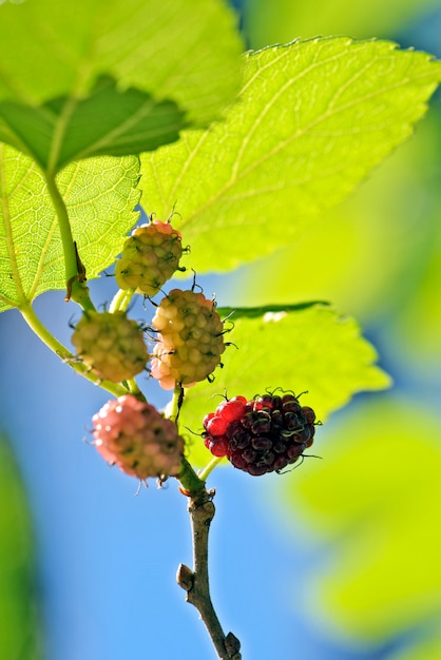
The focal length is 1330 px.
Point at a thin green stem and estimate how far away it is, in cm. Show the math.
Location: (69, 250)
Endpoints: (50, 172), (84, 309)
Apparent span = sqrt((84 - 50)**2 + (309 - 172)**2) = 141 px
Physical span ~ 2.3 cm
Depth = focal length * physical span / apparent span = 1330 * 2.3 / 141 = 21.7 cm
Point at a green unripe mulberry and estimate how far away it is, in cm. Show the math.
Location: (111, 345)
Endpoints: (79, 321), (141, 370)
Apparent span = sqrt((141 - 79)**2 + (370 - 321)**2) = 79 px
Physical span ~ 1.2 cm
Depth = focal length * physical span / apparent span = 1330 * 1.2 / 79 = 20.2 cm
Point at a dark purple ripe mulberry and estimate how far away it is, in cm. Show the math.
Location: (260, 432)
Endpoints: (204, 435), (314, 428)
Apparent span = sqrt((314 - 204)**2 + (435 - 428)**2) = 110 px
Physical span ~ 1.9 cm
Depth = focal length * physical span / apparent span = 1330 * 1.9 / 110 = 23.0 cm
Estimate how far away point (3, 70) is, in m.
0.182
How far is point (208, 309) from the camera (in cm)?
22.1
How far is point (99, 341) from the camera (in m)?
0.201
